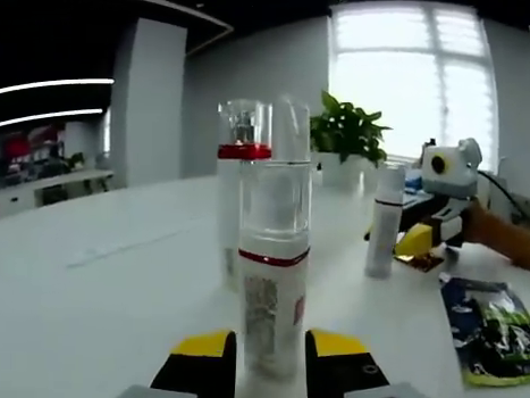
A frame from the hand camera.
The real-world width of the small bottle at (277, 187) is close to 1 inch.
The depth of the small bottle at (277, 187) is 4 inches.
The depth of the white bottle at (244, 118) is 7 inches.
From the look of it, the potted plant at (345, 133) is 32 inches from the camera.
